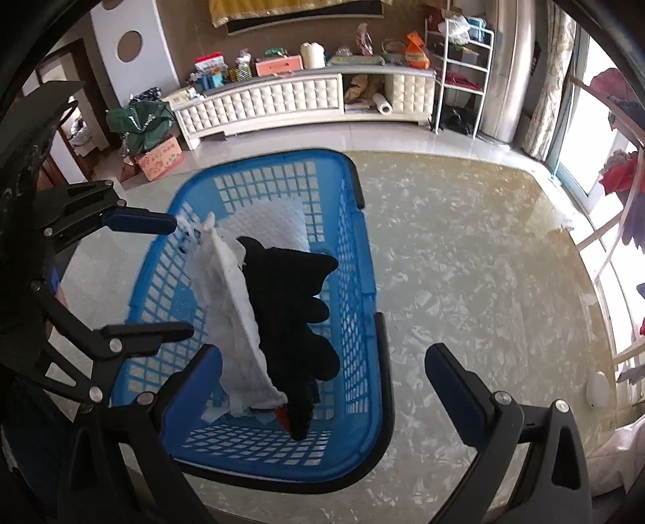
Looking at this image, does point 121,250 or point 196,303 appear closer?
point 196,303

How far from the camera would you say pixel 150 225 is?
14.4 centimetres

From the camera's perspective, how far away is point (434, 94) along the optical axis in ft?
3.58

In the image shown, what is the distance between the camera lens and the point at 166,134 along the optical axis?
46.05 inches

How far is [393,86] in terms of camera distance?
1086 millimetres

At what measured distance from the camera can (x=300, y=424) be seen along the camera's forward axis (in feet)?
0.49

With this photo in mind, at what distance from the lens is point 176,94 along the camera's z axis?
3.320 feet

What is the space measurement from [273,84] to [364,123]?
615 mm

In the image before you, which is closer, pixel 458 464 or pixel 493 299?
pixel 458 464

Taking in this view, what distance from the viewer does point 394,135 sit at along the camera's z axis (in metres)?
1.24

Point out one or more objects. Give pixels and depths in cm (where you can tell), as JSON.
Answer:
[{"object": "white wire rack", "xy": [463, 76]}, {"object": "white tufted cabinet", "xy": [281, 100], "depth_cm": 119.6}, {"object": "black glove", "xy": [294, 306], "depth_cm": 17.4}, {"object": "blue mesh basket", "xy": [258, 155]}, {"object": "cardboard box", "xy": [159, 157], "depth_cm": 120.2}, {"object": "white cloth", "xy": [229, 306], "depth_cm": 16.6}]

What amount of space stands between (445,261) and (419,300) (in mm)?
69

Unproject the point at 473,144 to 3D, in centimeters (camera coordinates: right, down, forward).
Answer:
(93.2, -81.6, 118.6)

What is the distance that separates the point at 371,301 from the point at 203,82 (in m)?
1.66

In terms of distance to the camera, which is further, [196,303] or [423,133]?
[423,133]

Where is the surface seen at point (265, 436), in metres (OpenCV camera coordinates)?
(-0.048, 0.131, 0.164)

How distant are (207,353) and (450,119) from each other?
1.74 m

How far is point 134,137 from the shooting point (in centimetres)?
110.1
